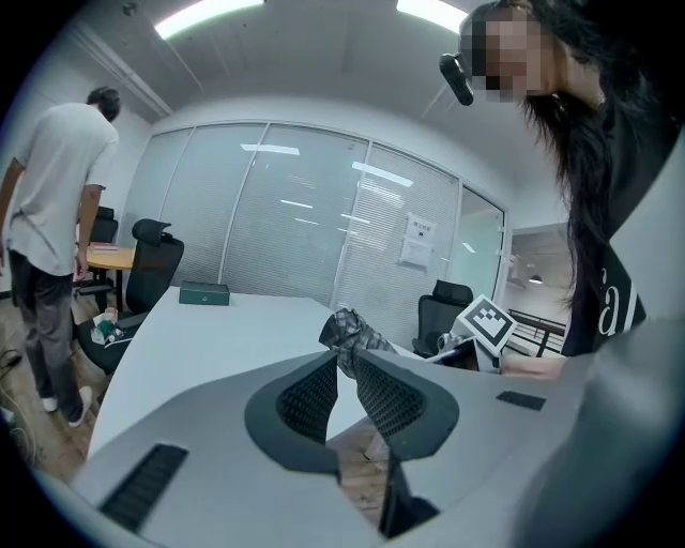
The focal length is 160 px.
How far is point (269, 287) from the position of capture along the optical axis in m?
1.32

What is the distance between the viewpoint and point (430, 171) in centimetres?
139.6

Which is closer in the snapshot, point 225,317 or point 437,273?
point 225,317

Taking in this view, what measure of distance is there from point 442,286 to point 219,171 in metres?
2.24

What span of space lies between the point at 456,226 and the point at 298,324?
5.646 feet

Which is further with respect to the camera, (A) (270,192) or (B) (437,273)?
(B) (437,273)

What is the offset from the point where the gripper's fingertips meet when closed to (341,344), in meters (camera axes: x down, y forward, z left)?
(0.046, 0.102, 0.008)

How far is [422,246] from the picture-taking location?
4.697ft

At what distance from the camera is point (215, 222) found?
122.8cm

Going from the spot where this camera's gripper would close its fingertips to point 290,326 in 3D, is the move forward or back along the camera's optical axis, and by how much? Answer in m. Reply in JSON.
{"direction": "forward", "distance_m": 0.584}

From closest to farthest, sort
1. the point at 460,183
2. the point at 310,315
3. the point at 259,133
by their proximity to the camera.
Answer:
the point at 310,315, the point at 259,133, the point at 460,183

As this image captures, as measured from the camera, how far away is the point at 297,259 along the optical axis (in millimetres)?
1331

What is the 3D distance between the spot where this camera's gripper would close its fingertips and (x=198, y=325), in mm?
636

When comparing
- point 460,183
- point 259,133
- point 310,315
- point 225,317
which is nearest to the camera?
point 225,317

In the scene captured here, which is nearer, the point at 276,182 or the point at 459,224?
the point at 276,182

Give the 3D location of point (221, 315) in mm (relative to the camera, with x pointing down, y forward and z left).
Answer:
(183, 581, 515)

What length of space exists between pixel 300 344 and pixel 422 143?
2.11 metres

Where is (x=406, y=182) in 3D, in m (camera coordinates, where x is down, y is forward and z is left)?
(-0.865, 1.378, -0.614)

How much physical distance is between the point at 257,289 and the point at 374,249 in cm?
107.9

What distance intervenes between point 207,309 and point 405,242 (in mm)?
1500

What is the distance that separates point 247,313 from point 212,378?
1.460 ft

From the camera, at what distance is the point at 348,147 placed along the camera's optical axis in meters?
1.31

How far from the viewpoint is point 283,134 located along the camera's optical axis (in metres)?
1.23

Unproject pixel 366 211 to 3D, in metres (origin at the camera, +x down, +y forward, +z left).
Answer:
(-0.537, 1.363, -0.214)

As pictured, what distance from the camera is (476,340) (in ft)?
0.48

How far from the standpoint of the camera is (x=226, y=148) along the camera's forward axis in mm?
1179

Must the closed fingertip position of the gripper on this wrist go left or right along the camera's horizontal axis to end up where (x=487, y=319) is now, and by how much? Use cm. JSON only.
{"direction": "right", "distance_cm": 17.3}
